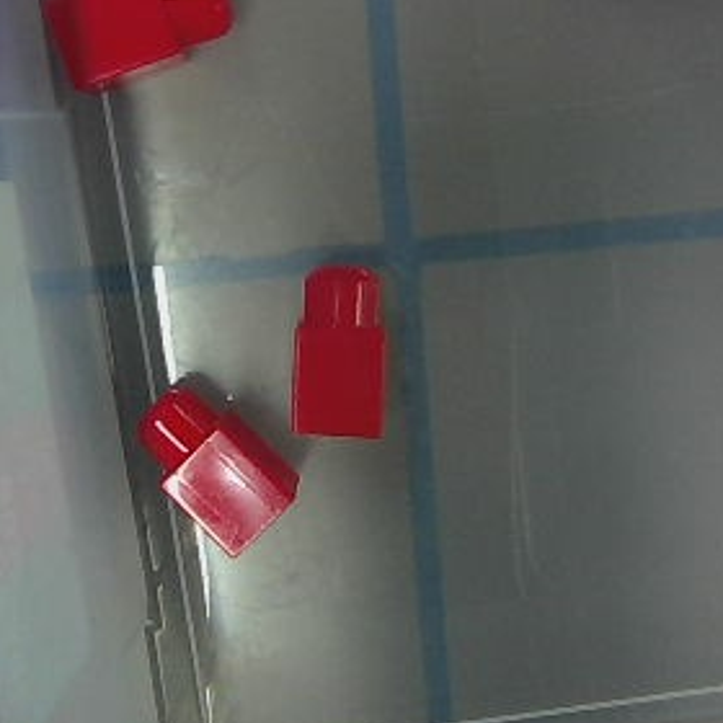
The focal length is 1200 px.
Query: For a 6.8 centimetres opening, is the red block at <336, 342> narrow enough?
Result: yes
